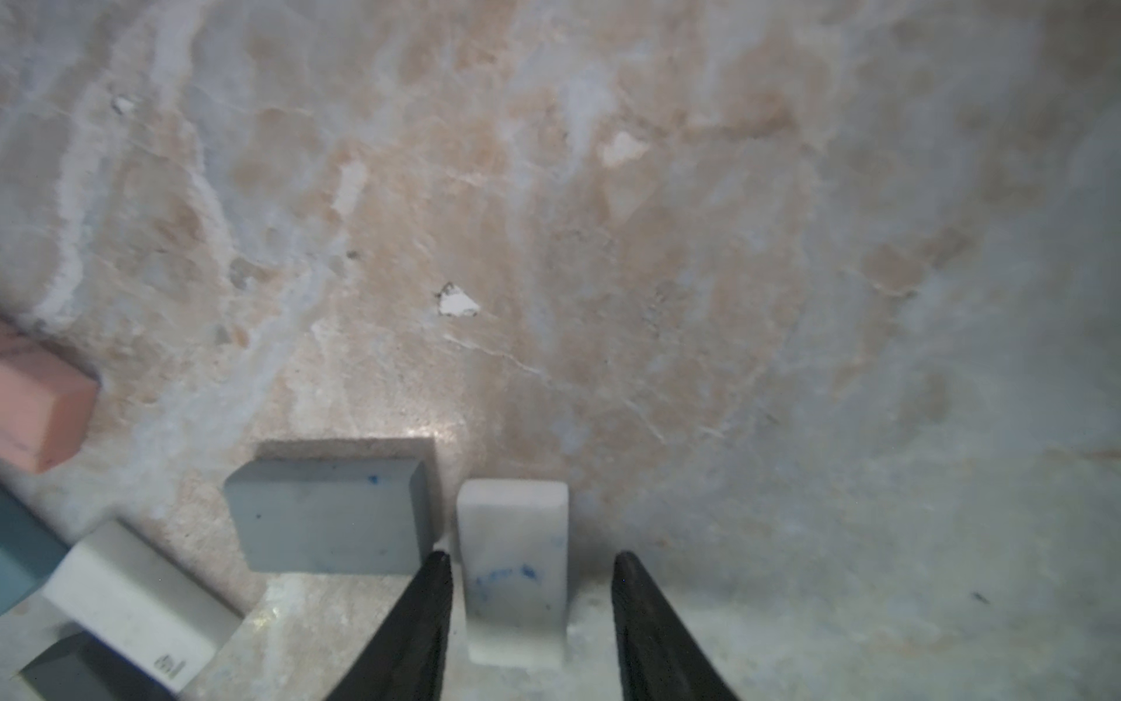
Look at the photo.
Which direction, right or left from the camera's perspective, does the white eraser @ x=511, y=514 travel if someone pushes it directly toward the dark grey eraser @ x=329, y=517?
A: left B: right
A: left
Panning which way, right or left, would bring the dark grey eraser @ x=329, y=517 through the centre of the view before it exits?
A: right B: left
B: left
